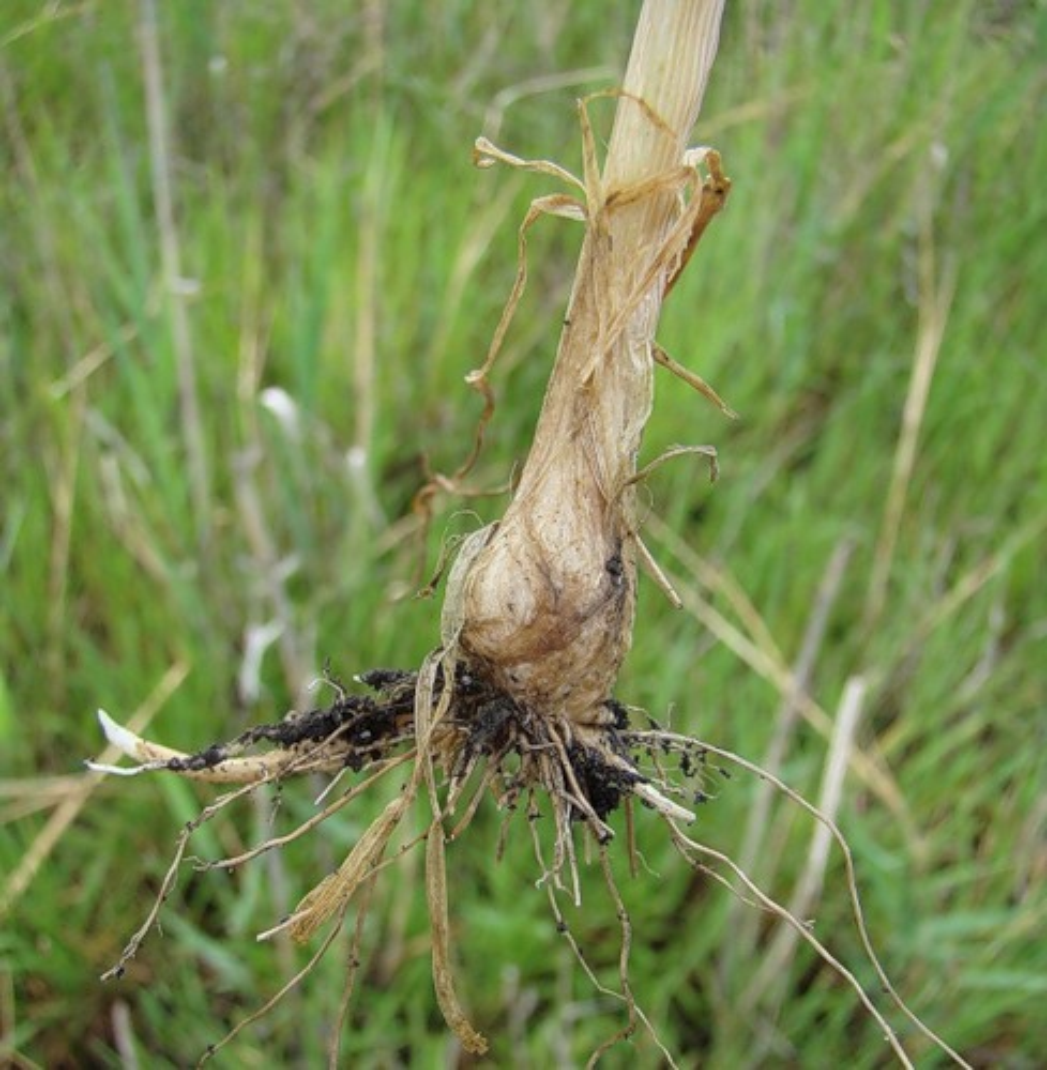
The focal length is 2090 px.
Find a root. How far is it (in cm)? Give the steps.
Pixel: (502, 769)
Edge pixels: (116, 769), (848, 872)
Size in the image = sqrt((848 - 116)**2 + (872 - 769)**2) = 739 px
Physical size ~ 7.5 cm
Distance from the camera = focal length * physical size / size in the image = 2090 * 7.5 / 739 = 21.2 cm
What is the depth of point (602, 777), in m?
0.211
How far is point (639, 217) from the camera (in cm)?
18.9
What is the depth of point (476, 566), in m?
0.199
